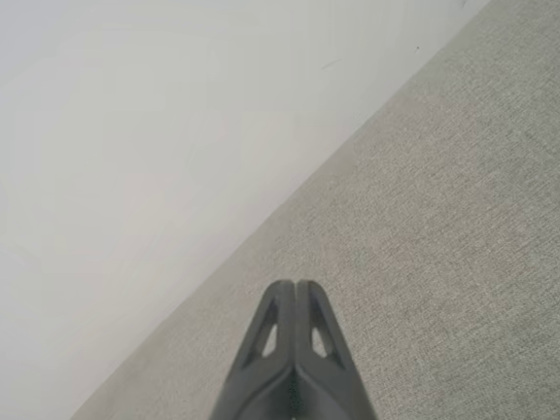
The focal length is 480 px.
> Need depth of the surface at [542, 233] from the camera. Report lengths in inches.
8 in
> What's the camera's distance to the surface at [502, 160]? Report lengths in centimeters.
24 cm
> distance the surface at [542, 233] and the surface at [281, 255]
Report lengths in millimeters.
220 mm
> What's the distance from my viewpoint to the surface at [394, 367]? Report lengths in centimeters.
22 cm
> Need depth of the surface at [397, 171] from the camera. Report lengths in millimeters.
317 mm
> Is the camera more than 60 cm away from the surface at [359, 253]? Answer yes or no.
no
